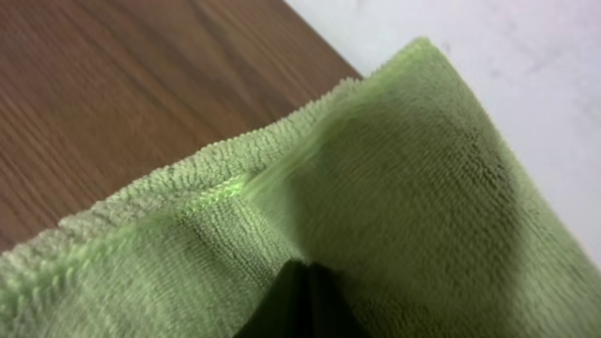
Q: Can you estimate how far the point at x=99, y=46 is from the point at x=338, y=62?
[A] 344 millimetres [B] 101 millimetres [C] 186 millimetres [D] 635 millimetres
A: C
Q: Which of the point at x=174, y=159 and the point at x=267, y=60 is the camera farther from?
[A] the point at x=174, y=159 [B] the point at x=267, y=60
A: B
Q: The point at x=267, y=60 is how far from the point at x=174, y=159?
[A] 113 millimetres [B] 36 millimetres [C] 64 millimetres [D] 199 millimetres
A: A
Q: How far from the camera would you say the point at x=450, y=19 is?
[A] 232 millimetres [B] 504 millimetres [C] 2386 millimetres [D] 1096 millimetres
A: A
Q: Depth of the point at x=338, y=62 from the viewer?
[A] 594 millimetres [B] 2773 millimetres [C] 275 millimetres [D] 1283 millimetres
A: C
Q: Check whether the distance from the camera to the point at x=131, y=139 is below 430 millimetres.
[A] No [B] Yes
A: B
